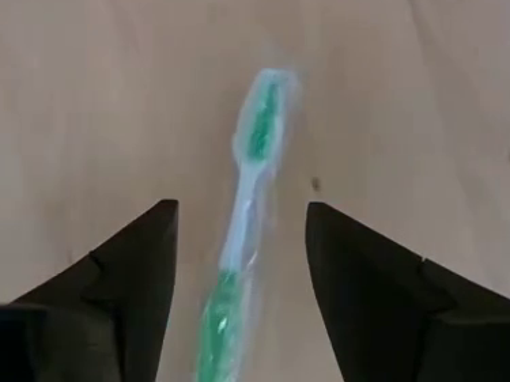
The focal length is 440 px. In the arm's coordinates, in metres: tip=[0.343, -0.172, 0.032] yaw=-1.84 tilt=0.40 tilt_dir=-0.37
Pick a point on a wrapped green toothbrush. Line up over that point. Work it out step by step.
Wrapped green toothbrush: at (246, 188)
Where the gripper would land: (226, 205)
Offset right in the image ≈ 0.007 m
Offset up in the image ≈ 0.006 m
Image right, in the arm's axes = (cos(yaw), sin(yaw)) = (cos(-1.84), sin(-1.84)) = (-0.266, -0.964)
Image up, in the arm's axes = (-sin(yaw), cos(yaw)) = (0.964, -0.266)
Move = offset right · image right + offset up · image up = 0.007 · (-0.266, -0.964) + 0.006 · (0.964, -0.266) = (0.004, -0.008) m
Goal = tip + move = (0.343, -0.172) + (0.004, -0.008) = (0.347, -0.180) m
Distance to move = √(0.004² + (-0.008)²) = 0.009 m
Lined up before moving (within 0.02 m)? 0.009 < 0.02, so yes
